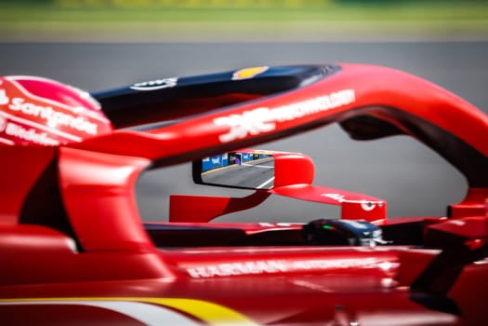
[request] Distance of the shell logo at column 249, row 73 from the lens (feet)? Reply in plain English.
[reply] Depth: 5.0 ft.
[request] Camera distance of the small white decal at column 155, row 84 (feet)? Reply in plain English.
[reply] Roughly 5.0 ft.
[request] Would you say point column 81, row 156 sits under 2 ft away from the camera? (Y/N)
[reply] N
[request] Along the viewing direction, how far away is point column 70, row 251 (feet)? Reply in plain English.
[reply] Around 4.2 ft.
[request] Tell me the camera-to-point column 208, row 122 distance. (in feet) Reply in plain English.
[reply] Approximately 4.4 ft.
